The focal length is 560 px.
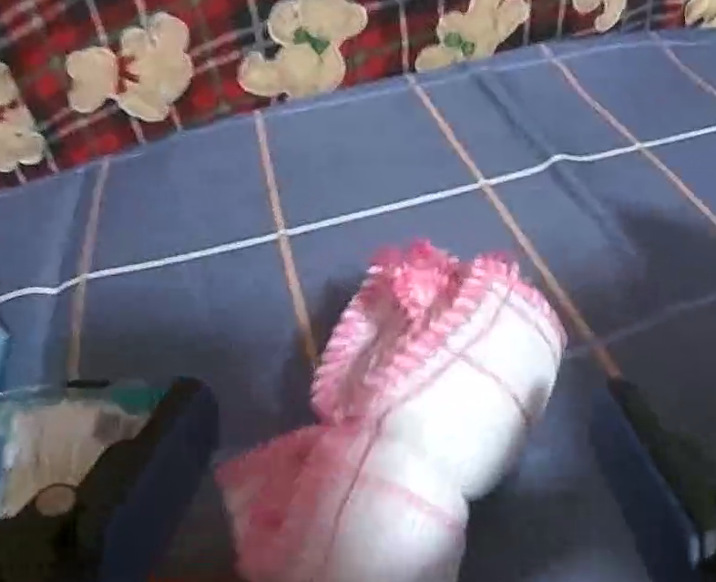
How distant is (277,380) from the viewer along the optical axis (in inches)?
7.30

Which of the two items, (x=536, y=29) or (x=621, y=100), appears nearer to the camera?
(x=621, y=100)

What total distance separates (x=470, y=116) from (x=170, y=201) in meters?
0.158

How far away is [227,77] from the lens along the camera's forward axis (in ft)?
0.954

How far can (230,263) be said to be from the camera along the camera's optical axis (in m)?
0.224

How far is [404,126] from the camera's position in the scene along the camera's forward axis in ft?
0.903

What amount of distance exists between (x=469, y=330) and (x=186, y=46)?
0.229 m

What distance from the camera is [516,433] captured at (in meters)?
0.132

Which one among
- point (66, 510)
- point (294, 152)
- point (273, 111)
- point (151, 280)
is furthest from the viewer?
point (273, 111)

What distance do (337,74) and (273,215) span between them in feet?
0.386

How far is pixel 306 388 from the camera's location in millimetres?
182

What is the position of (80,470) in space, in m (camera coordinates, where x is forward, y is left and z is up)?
(0.140, 0.080, -0.053)

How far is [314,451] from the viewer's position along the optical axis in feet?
0.391

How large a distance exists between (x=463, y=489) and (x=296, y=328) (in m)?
0.096

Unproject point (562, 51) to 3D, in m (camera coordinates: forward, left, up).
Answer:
(0.309, -0.128, 0.149)

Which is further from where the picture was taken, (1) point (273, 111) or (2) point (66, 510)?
(1) point (273, 111)

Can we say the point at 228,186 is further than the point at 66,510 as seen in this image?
Yes

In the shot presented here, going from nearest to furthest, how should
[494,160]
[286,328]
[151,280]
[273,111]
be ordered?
[286,328], [151,280], [494,160], [273,111]

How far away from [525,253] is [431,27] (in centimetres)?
16.9

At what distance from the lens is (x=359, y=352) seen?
0.452 ft

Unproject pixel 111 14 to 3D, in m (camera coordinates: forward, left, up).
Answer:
(0.239, 0.129, 0.137)

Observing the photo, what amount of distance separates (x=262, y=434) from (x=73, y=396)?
0.210 ft

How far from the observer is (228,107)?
30.5 cm
